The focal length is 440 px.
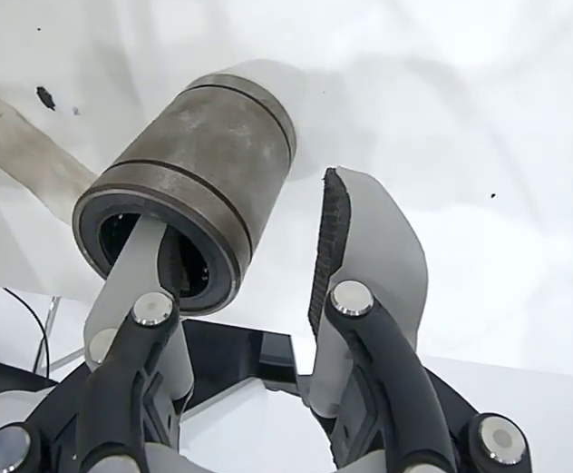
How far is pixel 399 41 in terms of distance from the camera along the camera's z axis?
13.1cm

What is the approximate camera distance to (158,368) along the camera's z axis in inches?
3.31

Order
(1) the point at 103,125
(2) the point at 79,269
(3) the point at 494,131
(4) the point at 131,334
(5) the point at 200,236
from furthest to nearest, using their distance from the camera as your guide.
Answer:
1. (2) the point at 79,269
2. (1) the point at 103,125
3. (3) the point at 494,131
4. (5) the point at 200,236
5. (4) the point at 131,334

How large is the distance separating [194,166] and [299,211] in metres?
0.080

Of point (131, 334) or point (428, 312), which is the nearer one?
point (131, 334)

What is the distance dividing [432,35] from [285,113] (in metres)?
0.057

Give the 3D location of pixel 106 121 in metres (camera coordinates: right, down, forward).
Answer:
(-0.079, -0.048, 0.182)

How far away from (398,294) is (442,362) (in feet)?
0.542

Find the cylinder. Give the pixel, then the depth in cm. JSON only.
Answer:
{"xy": [192, 172], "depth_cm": 11.5}

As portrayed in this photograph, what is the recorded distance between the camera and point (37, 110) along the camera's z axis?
0.188 metres

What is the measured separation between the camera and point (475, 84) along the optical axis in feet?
0.441

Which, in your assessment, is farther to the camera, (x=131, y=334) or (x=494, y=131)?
(x=494, y=131)

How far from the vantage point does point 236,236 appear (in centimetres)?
11.7

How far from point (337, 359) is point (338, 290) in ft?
0.043

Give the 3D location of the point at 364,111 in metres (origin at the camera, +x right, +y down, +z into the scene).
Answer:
(0.025, -0.043, 0.151)

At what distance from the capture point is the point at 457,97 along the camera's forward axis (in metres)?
0.139

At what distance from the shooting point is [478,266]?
0.613ft

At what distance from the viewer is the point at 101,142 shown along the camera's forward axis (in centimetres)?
19.2
